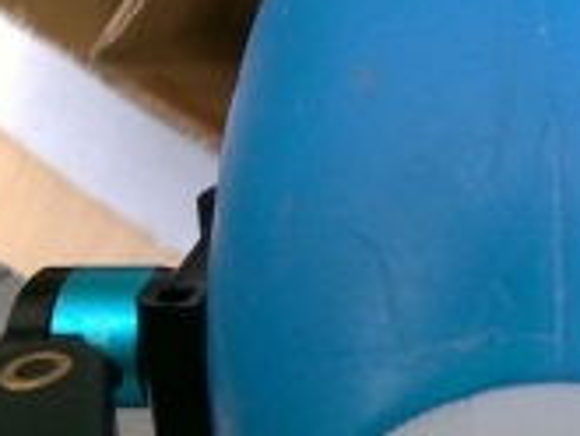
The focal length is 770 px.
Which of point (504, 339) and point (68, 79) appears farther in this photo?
point (68, 79)

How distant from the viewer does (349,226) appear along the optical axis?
0.227 ft

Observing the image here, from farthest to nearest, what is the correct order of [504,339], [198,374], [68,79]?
[68,79] → [198,374] → [504,339]

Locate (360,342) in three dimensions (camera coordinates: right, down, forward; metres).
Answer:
(0.006, 0.011, 0.067)

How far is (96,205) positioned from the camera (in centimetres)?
47.4

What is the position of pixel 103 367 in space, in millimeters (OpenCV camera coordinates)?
(-18, 15, 79)

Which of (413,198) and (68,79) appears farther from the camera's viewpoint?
(68,79)

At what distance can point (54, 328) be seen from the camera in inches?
3.63

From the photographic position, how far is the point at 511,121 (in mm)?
66

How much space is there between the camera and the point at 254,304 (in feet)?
0.242

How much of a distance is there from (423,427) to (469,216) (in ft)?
0.060

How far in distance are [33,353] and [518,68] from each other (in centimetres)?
5.5

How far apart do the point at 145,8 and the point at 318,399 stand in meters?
0.219

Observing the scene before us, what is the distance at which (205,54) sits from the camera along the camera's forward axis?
0.348 metres

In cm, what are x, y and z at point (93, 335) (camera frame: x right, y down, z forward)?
(-2.2, 1.3, 9.1)

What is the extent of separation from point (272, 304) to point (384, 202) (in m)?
0.014

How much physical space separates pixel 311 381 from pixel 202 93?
0.809ft

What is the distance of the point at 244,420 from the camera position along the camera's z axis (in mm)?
73

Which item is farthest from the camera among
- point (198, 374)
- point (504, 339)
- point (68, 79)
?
point (68, 79)

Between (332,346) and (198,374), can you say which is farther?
(198,374)

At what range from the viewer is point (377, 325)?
66 mm

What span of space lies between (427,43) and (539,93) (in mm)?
12

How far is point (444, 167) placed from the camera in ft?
0.221
